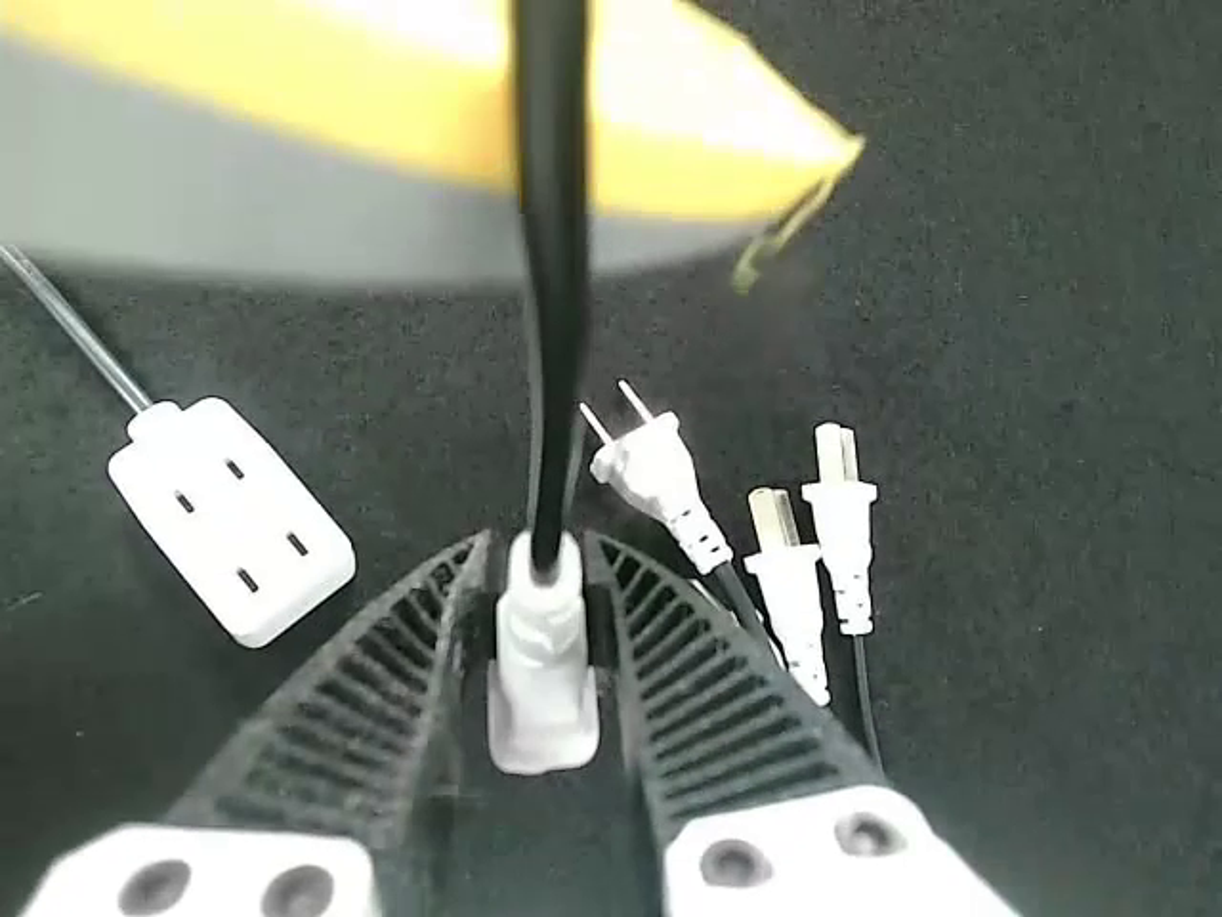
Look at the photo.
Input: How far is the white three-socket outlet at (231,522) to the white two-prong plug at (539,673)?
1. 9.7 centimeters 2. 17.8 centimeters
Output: 1
